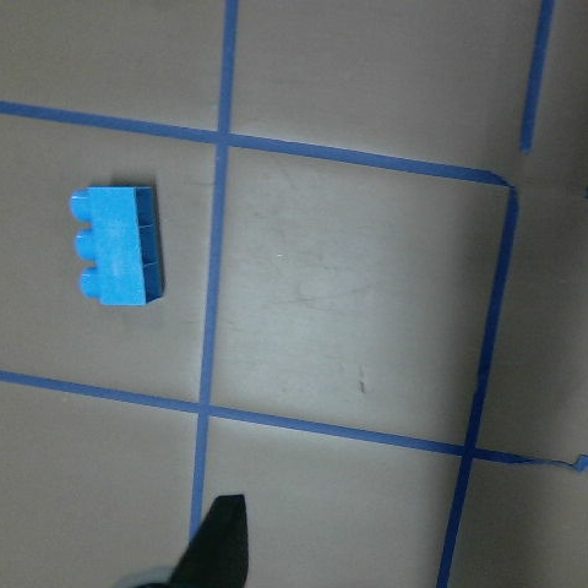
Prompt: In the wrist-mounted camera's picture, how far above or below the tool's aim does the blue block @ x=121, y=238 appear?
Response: 70 millimeters up

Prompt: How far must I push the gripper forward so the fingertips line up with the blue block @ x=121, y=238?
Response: 306 millimeters

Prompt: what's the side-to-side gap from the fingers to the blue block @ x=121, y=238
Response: 222 millimeters left

